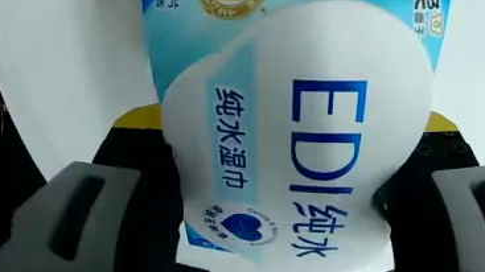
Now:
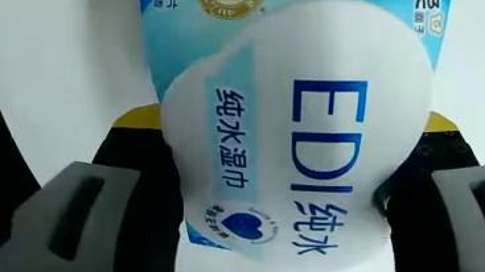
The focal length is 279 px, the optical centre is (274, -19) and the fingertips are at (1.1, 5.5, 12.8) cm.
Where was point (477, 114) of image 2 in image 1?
[473, 111]
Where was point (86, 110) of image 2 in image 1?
[89, 105]
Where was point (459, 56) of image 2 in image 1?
[455, 55]
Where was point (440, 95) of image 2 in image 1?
[439, 95]
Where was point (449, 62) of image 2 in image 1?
[447, 62]
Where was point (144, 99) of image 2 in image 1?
[145, 98]
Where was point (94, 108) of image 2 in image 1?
[97, 103]
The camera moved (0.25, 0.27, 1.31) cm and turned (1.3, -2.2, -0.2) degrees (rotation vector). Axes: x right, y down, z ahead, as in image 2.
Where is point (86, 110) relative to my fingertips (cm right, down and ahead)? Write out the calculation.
In image 1: (89, 105)
Lens distortion: too large to triangulate
Depth by eye ≈ 13.3 cm
Right of the camera ≈ -11.9 cm
Down from the camera ≈ 8.2 cm
Offset = (right, down, depth) - fingertips = (-11.9, 8.2, 13.3) - (1.1, 5.5, 12.8) = (-13.0, 2.7, 0.5) cm
Between the fingers? no
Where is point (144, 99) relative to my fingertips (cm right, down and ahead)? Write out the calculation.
In image 1: (145, 98)
Lens distortion: too large to triangulate
Depth by eye ≈ 13.3 cm
Right of the camera ≈ -7.2 cm
Down from the camera ≈ 6.6 cm
Offset = (right, down, depth) - fingertips = (-7.2, 6.6, 13.3) - (1.1, 5.5, 12.8) = (-8.3, 1.1, 0.5) cm
Between the fingers? no
